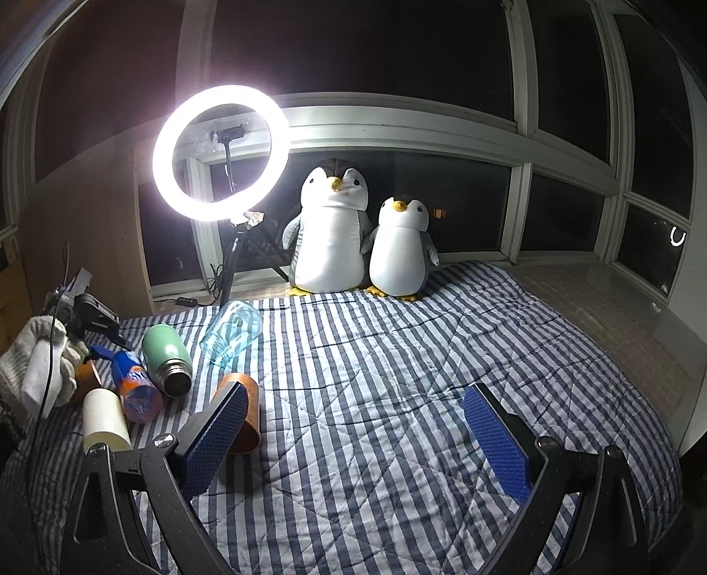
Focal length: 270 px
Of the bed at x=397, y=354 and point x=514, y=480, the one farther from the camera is the bed at x=397, y=354.
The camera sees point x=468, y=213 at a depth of 0.737 m.
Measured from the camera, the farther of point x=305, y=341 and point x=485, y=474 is point x=305, y=341.
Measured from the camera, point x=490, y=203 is 0.734 m away.
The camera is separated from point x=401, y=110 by 0.495 m.
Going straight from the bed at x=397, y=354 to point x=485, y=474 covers 0.229 m.
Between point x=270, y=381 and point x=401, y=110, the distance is 0.609 m.
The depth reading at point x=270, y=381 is 0.378 m.
